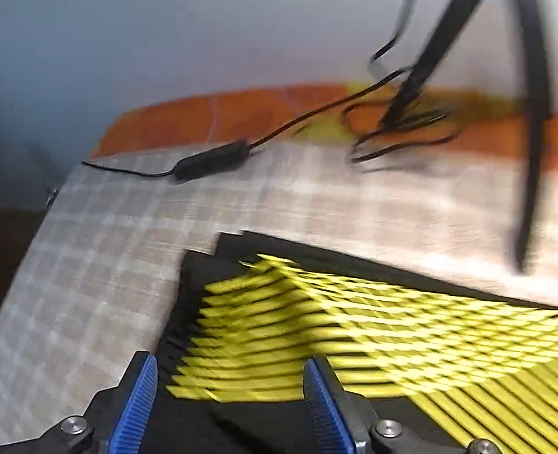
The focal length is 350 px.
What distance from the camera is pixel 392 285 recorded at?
0.630 feet

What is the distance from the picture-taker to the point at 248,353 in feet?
0.609

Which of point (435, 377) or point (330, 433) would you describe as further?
point (435, 377)

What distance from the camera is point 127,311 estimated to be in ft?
0.773

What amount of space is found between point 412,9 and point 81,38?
1.380 ft

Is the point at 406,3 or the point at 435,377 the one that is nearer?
the point at 435,377

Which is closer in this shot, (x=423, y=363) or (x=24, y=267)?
(x=423, y=363)

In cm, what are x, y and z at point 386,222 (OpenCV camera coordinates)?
(7.2, -0.4, 22.4)

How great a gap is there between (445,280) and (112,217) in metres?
0.294

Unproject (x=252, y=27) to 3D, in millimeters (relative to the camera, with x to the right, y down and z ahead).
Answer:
(-20, -212, 324)

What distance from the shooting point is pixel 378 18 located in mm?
268

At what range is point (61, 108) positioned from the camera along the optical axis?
509 mm

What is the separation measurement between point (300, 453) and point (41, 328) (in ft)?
0.819

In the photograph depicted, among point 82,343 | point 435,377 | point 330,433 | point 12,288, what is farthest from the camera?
point 12,288

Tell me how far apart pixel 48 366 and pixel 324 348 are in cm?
22.3

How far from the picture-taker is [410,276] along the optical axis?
0.194 meters

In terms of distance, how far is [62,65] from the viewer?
0.428 m

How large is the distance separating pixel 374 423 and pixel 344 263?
138 millimetres

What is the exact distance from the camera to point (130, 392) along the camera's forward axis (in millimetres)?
81

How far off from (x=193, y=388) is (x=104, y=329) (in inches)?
3.87

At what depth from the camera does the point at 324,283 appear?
0.192 m

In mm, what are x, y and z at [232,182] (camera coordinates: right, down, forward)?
(-38, -38, 289)

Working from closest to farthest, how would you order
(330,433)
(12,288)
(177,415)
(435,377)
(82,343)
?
(330,433) < (435,377) < (177,415) < (82,343) < (12,288)
